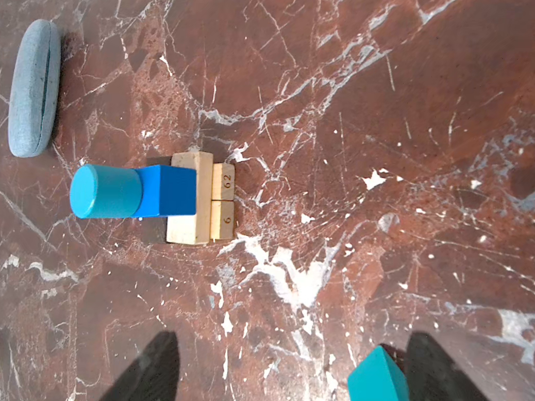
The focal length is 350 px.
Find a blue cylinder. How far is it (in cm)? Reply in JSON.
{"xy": [106, 188], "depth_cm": 20.1}
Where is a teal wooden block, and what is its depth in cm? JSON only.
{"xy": [378, 384], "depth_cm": 17.5}
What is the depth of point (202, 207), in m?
0.242
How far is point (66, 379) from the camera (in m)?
0.347
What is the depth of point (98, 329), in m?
0.328
